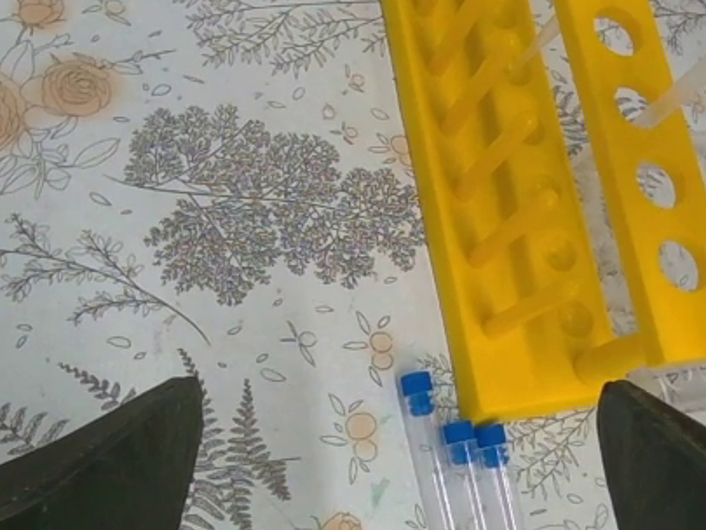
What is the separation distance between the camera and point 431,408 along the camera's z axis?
0.305m

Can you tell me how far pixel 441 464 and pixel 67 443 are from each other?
217mm

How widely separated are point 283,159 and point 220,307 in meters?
0.073

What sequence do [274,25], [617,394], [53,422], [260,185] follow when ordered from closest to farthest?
[617,394]
[53,422]
[260,185]
[274,25]

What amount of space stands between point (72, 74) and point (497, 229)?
188 mm

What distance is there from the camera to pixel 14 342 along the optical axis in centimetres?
28.4

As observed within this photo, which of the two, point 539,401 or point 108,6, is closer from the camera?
point 539,401

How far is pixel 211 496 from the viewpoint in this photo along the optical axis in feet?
0.925

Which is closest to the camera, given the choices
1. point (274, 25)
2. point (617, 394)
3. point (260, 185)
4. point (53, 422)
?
point (617, 394)

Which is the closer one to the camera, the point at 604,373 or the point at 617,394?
the point at 617,394

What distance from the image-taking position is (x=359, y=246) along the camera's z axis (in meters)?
0.331

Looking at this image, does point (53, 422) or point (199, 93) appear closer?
point (53, 422)

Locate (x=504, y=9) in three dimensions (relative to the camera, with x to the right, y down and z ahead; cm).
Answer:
(7.7, -12.8, 37.7)

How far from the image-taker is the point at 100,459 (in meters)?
0.104

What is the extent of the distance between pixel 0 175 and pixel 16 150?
0.040ft

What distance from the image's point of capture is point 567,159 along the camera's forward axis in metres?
0.357

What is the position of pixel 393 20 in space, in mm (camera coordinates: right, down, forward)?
(20, -117, 365)

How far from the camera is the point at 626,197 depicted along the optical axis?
0.261 meters

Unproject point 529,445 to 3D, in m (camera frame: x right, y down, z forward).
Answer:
(0.077, 0.079, 0.319)

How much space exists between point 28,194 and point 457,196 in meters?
0.175

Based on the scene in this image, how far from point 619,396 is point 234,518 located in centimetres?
18.9

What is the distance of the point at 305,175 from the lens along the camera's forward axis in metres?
0.336

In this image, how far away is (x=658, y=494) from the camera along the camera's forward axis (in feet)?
0.364
